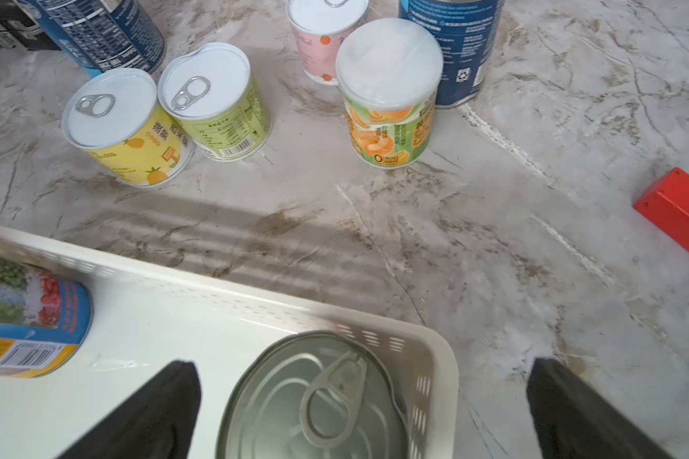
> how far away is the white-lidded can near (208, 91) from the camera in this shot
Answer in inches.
11
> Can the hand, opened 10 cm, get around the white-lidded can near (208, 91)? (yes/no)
Yes.
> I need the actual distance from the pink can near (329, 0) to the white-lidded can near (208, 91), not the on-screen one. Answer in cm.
13
